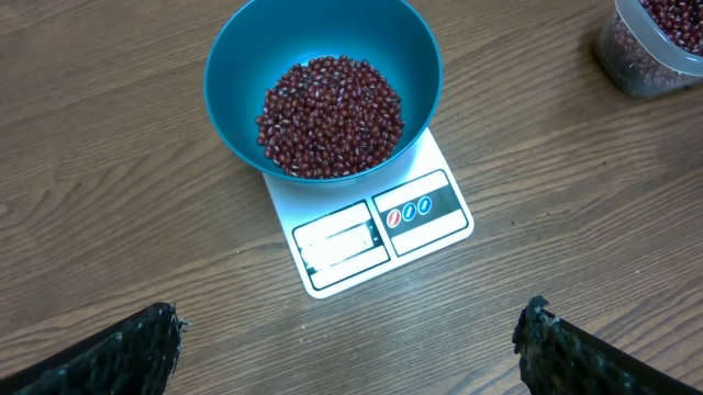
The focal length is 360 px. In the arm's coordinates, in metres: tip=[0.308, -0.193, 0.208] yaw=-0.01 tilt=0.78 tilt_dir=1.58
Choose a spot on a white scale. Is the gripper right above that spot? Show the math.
White scale: pixel (363, 226)
Going straight down, the gripper lands at: (356, 319)
Error right in the image: about 0.006 m
Error up in the image: about 0.075 m
Image right, in the arm's axes = (cos(yaw), sin(yaw)) = (cos(-0.01), sin(-0.01)) = (1.000, -0.010)
Image up, in the arm's axes = (-sin(yaw), cos(yaw)) = (0.010, 1.000)
Move = error right * image right + error up * image up = 0.006 * (1.000, -0.010) + 0.075 * (0.010, 1.000) = (0.007, 0.075) m
Target = tip + move = (0.308, -0.193) + (0.007, 0.075) = (0.315, -0.118) m
Length of the move = sqrt(0.007^2 + 0.075^2) = 0.075 m
Lined up (within 0.02 m)? 0.075 >= 0.02, so no
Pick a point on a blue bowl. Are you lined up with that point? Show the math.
Blue bowl: pixel (279, 33)
Going straight down, the gripper lands at: (356, 319)
Error right in the image: about -0.063 m
Error up in the image: about 0.226 m
Image right, in the arm's axes = (cos(yaw), sin(yaw)) = (cos(-0.01), sin(-0.01)) = (1.000, -0.010)
Image up, in the arm's axes = (-sin(yaw), cos(yaw)) = (0.010, 1.000)
Move = error right * image right + error up * image up = -0.063 * (1.000, -0.010) + 0.226 * (0.010, 1.000) = (-0.061, 0.227) m
Target = tip + move = (0.308, -0.193) + (-0.061, 0.227) = (0.247, 0.034) m
Length of the move = sqrt((-0.061)^2 + 0.227^2) = 0.235 m
Lined up (within 0.02 m)? 0.235 >= 0.02, so no
